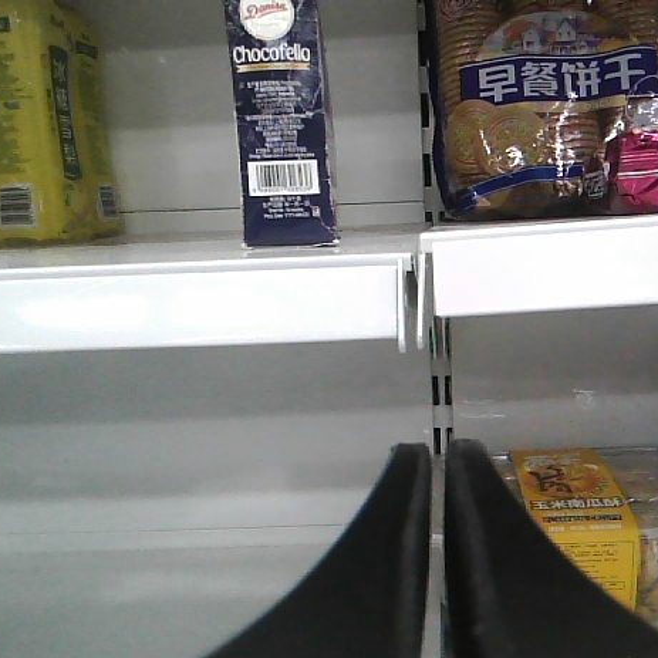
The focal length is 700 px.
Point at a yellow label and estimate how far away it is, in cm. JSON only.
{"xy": [573, 496], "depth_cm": 52.1}
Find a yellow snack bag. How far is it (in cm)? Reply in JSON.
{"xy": [33, 198], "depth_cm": 48.8}
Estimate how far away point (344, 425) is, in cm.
64.9
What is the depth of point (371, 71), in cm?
59.3
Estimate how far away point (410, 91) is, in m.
0.594
